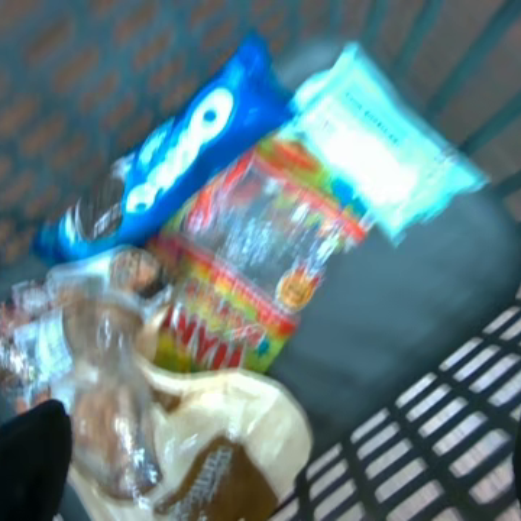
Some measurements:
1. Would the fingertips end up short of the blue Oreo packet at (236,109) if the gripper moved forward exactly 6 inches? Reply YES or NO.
YES
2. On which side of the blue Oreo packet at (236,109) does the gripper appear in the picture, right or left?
right
